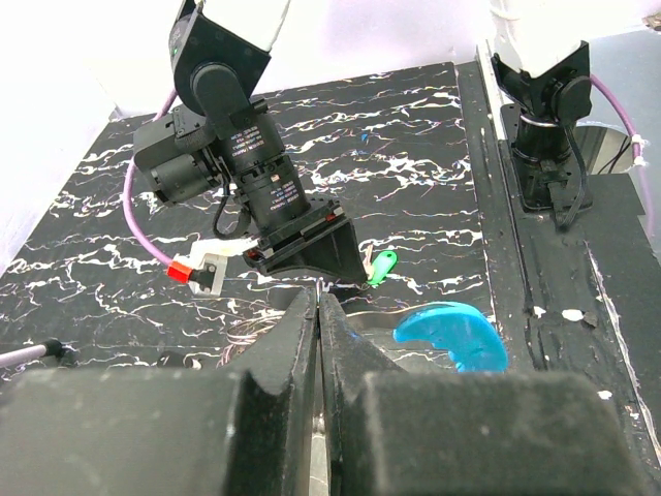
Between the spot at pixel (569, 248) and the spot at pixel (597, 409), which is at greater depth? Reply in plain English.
The spot at pixel (569, 248) is further away.
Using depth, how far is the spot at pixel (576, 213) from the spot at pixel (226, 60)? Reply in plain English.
Roughly 386 mm.
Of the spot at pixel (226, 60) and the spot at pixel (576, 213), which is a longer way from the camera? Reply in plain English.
Farther: the spot at pixel (576, 213)
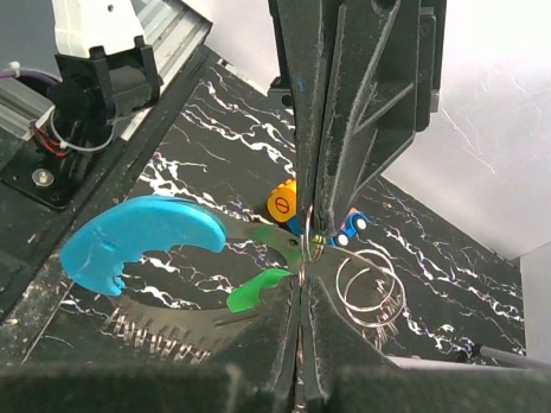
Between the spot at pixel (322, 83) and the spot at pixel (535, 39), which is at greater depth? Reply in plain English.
The spot at pixel (535, 39) is further away.
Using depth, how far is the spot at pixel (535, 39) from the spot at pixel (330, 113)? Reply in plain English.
Roughly 604 mm.
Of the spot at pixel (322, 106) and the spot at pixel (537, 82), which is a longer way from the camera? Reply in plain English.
Farther: the spot at pixel (537, 82)
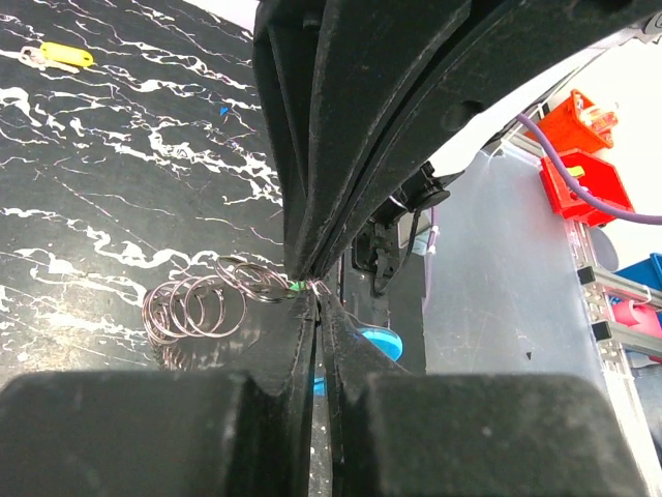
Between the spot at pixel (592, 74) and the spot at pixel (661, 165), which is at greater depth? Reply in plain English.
The spot at pixel (592, 74) is further away.
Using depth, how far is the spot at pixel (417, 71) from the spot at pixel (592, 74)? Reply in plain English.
Roughly 3191 mm.
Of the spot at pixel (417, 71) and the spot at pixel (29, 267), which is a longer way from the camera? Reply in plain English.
Farther: the spot at pixel (29, 267)
